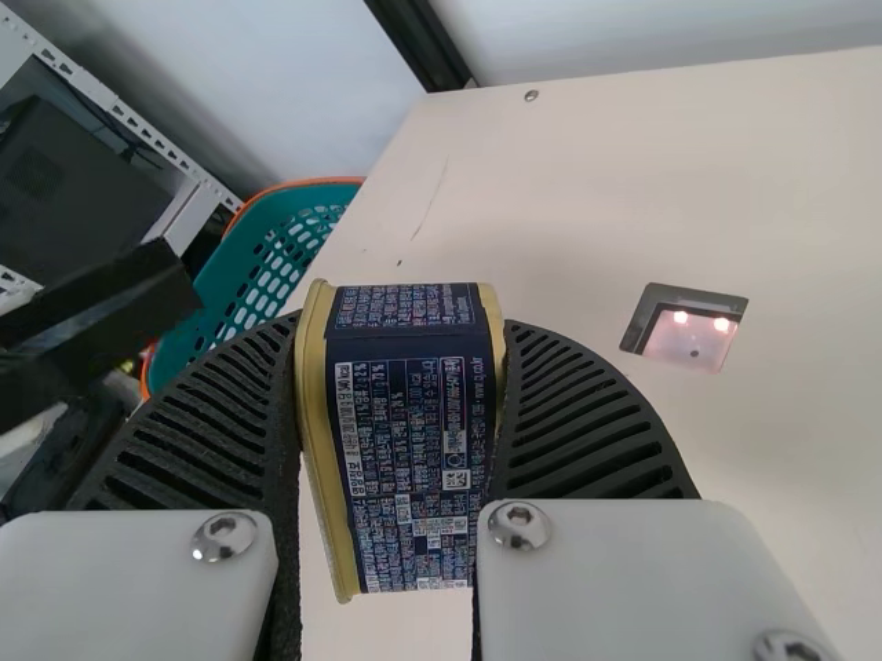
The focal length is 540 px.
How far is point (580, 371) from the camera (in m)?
0.103
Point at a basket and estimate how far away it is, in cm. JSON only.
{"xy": [273, 237], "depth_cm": 86.5}
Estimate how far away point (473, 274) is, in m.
0.452
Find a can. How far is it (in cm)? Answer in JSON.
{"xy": [396, 361], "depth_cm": 11.1}
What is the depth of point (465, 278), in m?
0.455
